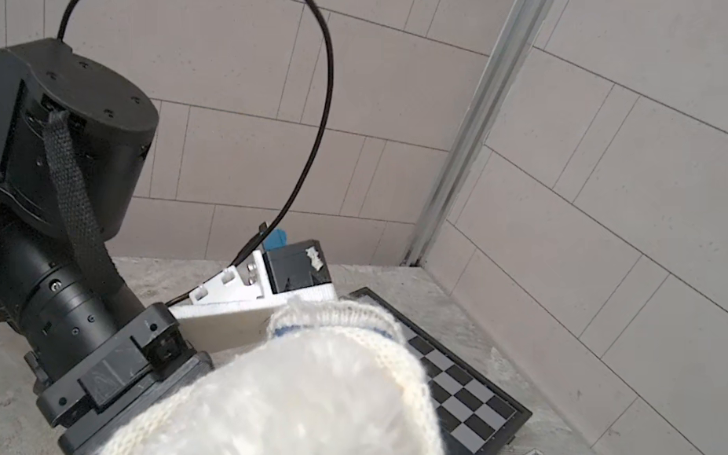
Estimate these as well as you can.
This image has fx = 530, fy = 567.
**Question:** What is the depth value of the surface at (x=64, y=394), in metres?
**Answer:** 0.184 metres.

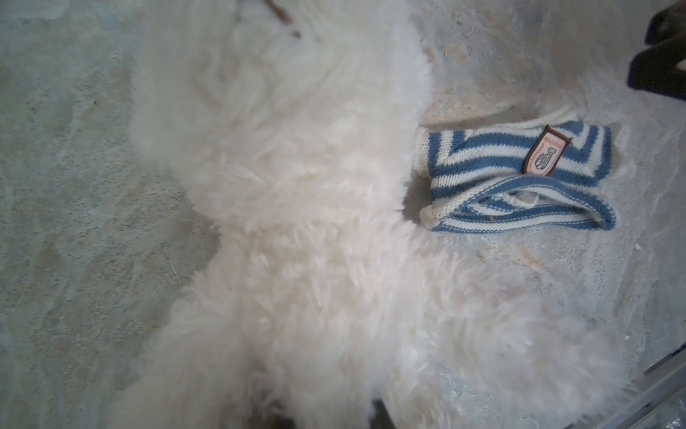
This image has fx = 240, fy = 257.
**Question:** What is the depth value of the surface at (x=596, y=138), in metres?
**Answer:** 0.196 metres.

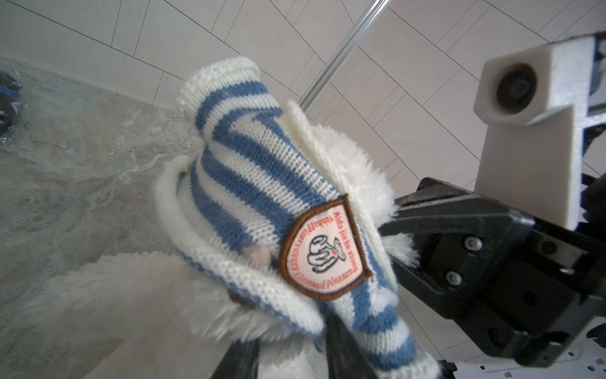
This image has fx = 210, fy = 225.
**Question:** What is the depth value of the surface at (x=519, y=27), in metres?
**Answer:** 0.520 metres.

